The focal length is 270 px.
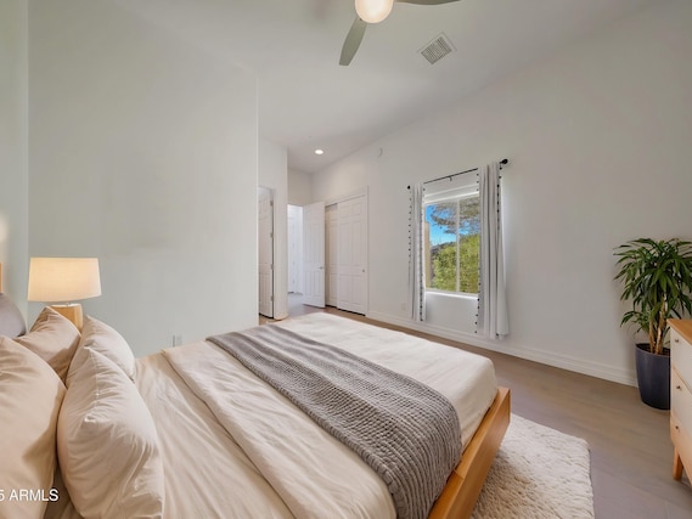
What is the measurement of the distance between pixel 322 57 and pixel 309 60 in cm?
14

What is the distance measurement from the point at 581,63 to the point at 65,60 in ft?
13.9

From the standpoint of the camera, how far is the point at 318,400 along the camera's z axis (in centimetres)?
108

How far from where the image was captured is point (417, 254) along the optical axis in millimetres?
3804

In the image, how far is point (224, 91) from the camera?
290 cm

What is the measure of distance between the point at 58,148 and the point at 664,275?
4.41 m

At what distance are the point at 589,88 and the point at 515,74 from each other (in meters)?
0.74

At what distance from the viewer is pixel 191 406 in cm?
111

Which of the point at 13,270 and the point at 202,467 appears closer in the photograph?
the point at 202,467

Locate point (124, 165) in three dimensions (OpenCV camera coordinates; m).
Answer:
(-1.82, -0.78, 2.38)

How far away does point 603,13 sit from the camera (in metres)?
2.14

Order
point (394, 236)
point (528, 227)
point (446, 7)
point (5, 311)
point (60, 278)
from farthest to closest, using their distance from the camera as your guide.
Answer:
point (394, 236), point (528, 227), point (446, 7), point (60, 278), point (5, 311)

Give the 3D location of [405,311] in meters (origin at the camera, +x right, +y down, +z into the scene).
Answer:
(0.92, 0.79, 4.11)

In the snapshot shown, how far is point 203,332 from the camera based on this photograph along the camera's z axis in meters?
2.79

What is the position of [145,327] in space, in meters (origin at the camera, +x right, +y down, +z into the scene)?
(-1.71, 0.58, 2.46)

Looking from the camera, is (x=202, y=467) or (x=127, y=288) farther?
(x=127, y=288)

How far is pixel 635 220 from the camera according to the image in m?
2.16

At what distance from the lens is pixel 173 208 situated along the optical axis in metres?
2.63

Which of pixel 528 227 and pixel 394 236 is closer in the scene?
pixel 528 227

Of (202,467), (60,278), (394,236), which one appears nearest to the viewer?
(202,467)

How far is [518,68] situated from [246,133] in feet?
9.74

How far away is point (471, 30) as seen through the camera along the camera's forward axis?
2.31 m

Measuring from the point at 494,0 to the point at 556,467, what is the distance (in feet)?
10.2
